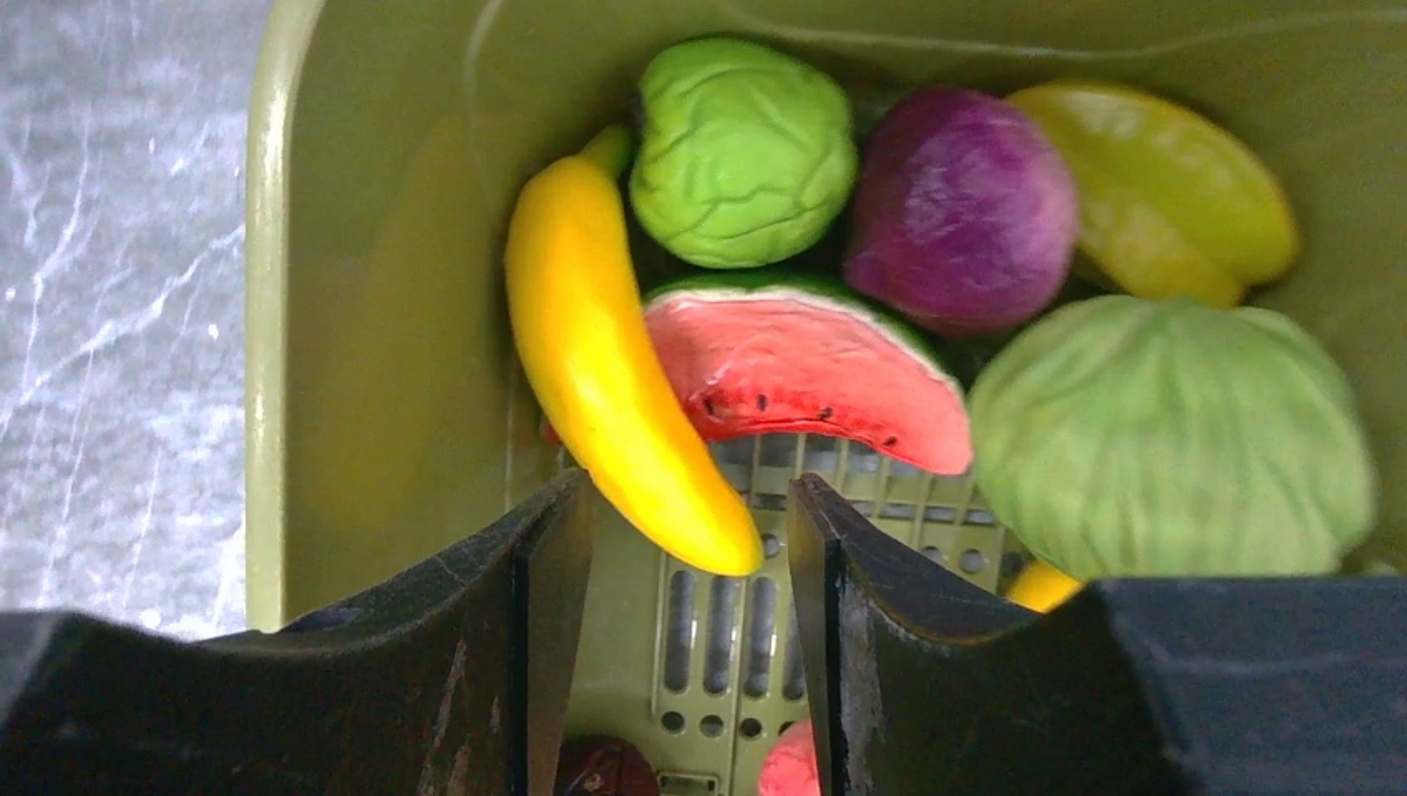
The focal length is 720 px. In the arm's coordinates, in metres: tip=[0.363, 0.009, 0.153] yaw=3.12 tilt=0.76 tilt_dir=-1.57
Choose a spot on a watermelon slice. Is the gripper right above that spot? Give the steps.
Watermelon slice: pixel (788, 357)
Spot straight below the gripper: (707, 421)
Error right in the image ≈ 0.026 m
Error up in the image ≈ 0.022 m
Image right, in the arm's axes = (cos(yaw), sin(yaw)) = (cos(3.12), sin(3.12)) = (-1.000, 0.022)
Image up, in the arm's axes = (-sin(yaw), cos(yaw)) = (-0.022, -1.000)
Move = error right × image right + error up × image up = 0.026 × (-1.000, 0.022) + 0.022 × (-0.022, -1.000) = (-0.026, -0.021) m
Goal = tip + move = (0.363, 0.009) + (-0.026, -0.021) = (0.337, -0.012) m
Distance to move = √((-0.026)² + (-0.021)²) = 0.033 m
Lined up (within 0.02 m)? 0.033 ≥ 0.02, so no
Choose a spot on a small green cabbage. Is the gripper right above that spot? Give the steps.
Small green cabbage: pixel (749, 158)
Spot straight below the gripper: (707, 421)
Error right in the image ≈ 0.012 m
Error up in the image ≈ 0.077 m
Image right, in the arm's axes = (cos(yaw), sin(yaw)) = (cos(3.12), sin(3.12)) = (-1.000, 0.022)
Image up, in the arm's axes = (-sin(yaw), cos(yaw)) = (-0.022, -1.000)
Move = error right × image right + error up × image up = 0.012 × (-1.000, 0.022) + 0.077 × (-0.022, -1.000) = (-0.014, -0.077) m
Goal = tip + move = (0.363, 0.009) + (-0.014, -0.077) = (0.349, -0.068) m
Distance to move = √((-0.014)² + (-0.077)²) = 0.078 m
Lined up (within 0.02 m)? 0.078 ≥ 0.02, so no
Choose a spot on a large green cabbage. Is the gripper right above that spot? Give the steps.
Large green cabbage: pixel (1175, 463)
Spot straight below the gripper: (707, 421)
Error right in the image ≈ 0.114 m
Error up in the image ≈ -0.001 m
Image right, in the arm's axes = (cos(yaw), sin(yaw)) = (cos(3.12), sin(3.12)) = (-1.000, 0.022)
Image up, in the arm's axes = (-sin(yaw), cos(yaw)) = (-0.022, -1.000)
Move = error right × image right + error up × image up = 0.114 × (-1.000, 0.022) + (-0.001) × (-0.022, -1.000) = (-0.114, 0.004) m
Goal = tip + move = (0.363, 0.009) + (-0.114, 0.004) = (0.249, 0.013) m
Distance to move = √((-0.114)² + 0.004²) = 0.114 m
Lined up (within 0.02 m)? 0.114 ≥ 0.02, so no
